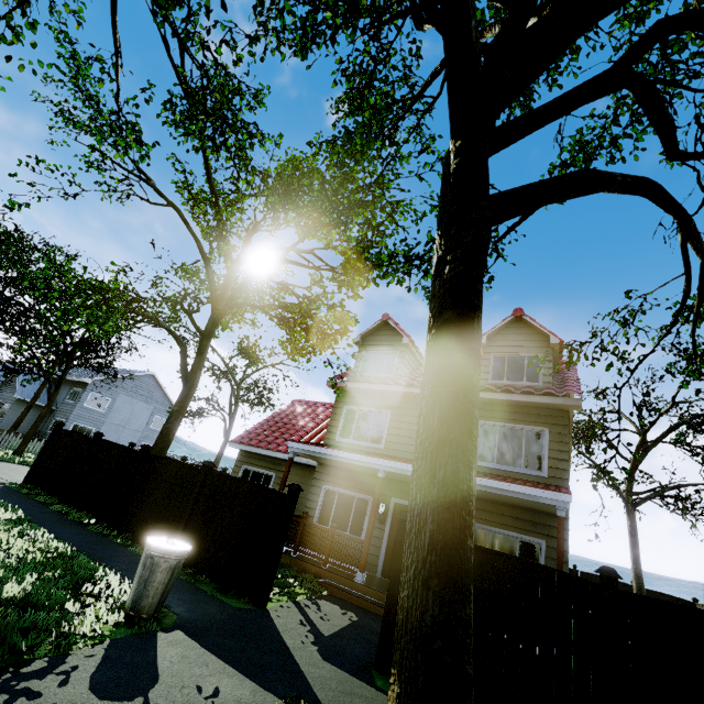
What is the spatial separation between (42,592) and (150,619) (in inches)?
57.3

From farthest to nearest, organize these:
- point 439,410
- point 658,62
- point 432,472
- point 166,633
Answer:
point 658,62
point 166,633
point 439,410
point 432,472

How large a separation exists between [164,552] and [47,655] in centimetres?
152

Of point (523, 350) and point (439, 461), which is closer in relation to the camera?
point (439, 461)

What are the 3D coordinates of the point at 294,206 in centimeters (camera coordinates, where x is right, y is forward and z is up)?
(-263, 1603, 664)

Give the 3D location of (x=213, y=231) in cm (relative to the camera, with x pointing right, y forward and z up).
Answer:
(-569, 1452, 497)

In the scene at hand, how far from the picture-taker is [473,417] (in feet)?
10.3

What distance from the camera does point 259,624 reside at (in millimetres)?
5941

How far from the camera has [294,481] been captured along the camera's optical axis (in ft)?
47.0

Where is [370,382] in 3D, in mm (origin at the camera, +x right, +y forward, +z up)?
(711, 13789, -1185)

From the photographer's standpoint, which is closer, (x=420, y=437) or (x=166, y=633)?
(x=420, y=437)

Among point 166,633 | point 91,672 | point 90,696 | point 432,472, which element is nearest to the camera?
point 432,472

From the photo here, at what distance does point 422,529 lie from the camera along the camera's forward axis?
272cm

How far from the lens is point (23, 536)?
7.06 metres

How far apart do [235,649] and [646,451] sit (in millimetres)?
22012

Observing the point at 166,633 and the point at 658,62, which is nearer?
the point at 166,633

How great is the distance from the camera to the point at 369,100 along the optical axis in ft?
26.6

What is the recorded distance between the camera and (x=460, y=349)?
3.24 meters

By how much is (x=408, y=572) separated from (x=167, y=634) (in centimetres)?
423

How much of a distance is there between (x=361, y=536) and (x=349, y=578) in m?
2.24

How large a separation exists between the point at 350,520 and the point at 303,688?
7.45m

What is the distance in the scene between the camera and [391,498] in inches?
448

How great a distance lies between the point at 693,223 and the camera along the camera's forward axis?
6.44 meters
